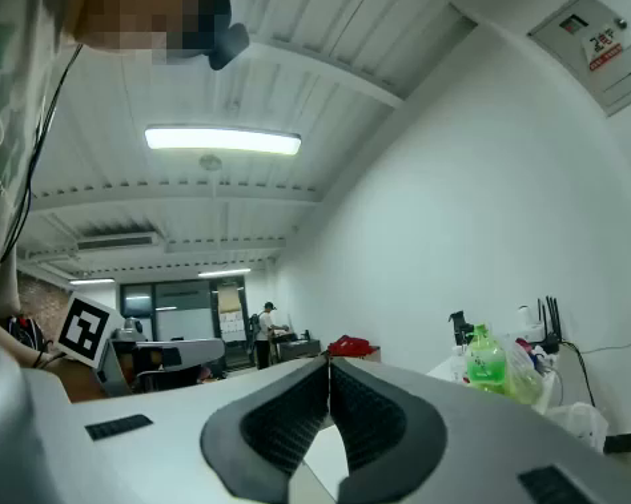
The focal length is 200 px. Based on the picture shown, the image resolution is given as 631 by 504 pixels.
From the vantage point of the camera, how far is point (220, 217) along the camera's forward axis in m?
3.01

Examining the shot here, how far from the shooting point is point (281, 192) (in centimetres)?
263.9

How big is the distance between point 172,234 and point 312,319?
281.5 cm

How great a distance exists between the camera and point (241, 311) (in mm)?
4500

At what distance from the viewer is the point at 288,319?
4.29 metres

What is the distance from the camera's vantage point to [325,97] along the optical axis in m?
1.50

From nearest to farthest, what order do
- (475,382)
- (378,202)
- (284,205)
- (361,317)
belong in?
(475,382)
(378,202)
(361,317)
(284,205)

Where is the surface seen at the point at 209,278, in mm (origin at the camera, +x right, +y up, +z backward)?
(-2554, -628, -4521)

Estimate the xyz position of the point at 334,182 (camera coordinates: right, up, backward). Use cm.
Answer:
(23.9, 87.7, -245.1)

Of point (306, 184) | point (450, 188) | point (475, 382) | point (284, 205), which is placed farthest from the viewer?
point (284, 205)

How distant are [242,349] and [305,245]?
10.038 ft

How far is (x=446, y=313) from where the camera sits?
118.5 centimetres

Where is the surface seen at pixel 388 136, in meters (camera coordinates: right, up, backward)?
(0.645, 1.056, -1.607)

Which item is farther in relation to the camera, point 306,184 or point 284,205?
point 284,205

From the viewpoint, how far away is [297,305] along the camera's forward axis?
3719 mm

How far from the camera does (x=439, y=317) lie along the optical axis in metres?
1.23

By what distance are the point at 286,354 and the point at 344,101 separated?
336.6 cm

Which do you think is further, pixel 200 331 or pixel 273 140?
pixel 200 331

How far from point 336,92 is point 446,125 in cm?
94.8

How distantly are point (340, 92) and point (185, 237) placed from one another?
10.986ft

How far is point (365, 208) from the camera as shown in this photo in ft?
6.38

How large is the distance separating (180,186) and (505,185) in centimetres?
304.4
